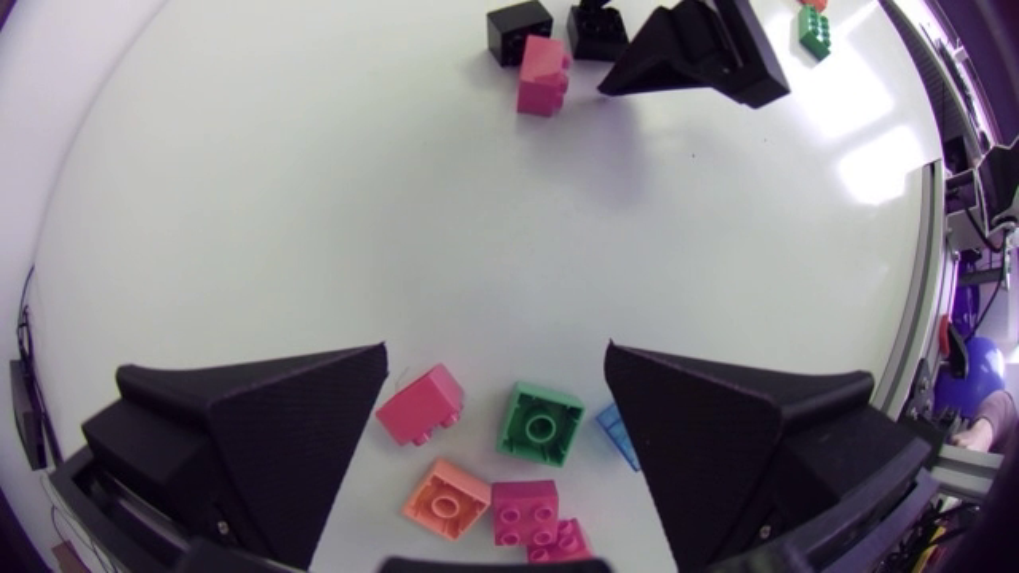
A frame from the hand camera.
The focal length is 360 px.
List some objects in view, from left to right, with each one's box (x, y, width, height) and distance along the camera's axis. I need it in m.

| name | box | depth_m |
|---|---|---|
| pink toy brick | [376, 364, 87, 82] | 0.138 |
| pink toy brick | [403, 458, 89, 82] | 0.142 |
| black toy brick | [487, 0, 65, 67] | 0.159 |
| pink toy brick | [492, 481, 67, 65] | 0.141 |
| green toy brick | [497, 382, 87, 84] | 0.151 |
| pink toy brick | [517, 35, 53, 81] | 0.155 |
| pink toy brick | [527, 519, 65, 44] | 0.133 |
| black toy brick | [567, 2, 62, 60] | 0.169 |
| blue toy brick | [597, 403, 43, 68] | 0.152 |

